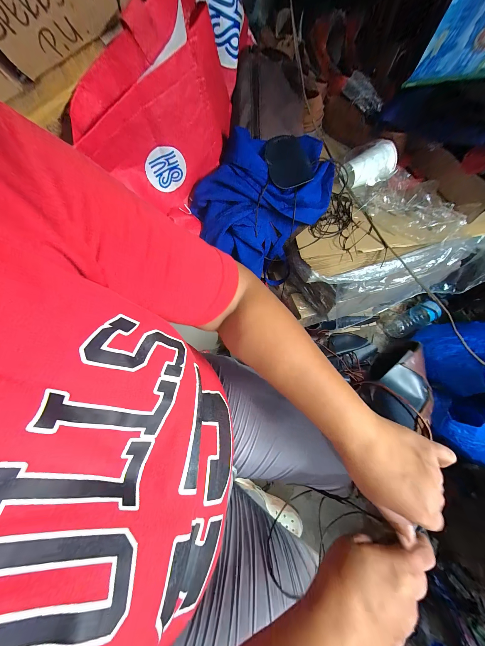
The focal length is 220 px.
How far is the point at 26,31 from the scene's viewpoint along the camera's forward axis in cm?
21.3

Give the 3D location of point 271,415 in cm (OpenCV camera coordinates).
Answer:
(4.2, 13.4, 31.7)

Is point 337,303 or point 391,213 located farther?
point 337,303

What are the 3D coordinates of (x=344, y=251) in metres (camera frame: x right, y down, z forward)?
(0.196, -0.138, 0.423)

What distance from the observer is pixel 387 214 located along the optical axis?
0.455 meters

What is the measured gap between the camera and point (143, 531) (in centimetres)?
14.2

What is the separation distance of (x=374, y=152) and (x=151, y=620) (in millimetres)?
683

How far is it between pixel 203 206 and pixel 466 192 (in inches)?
19.65

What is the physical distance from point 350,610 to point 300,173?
1.849 feet

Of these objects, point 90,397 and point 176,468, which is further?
point 176,468

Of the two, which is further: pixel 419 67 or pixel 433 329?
pixel 433 329

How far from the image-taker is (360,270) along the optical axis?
1.492ft

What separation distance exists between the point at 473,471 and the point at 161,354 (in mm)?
887

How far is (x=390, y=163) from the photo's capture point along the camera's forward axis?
16.92 inches

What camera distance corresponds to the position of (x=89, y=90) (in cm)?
24.2

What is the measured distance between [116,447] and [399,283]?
57.2 centimetres

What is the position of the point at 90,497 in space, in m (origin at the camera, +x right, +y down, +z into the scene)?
(-0.094, 0.108, 0.135)

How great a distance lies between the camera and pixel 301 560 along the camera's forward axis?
1.034 feet

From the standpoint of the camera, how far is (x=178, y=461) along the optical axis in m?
0.178

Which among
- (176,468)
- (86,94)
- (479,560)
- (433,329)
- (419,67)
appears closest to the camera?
(176,468)

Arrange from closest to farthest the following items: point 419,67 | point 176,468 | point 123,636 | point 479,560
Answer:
point 123,636 → point 176,468 → point 419,67 → point 479,560

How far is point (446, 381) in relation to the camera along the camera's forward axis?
54.2cm

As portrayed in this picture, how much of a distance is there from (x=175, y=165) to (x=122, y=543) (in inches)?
17.27
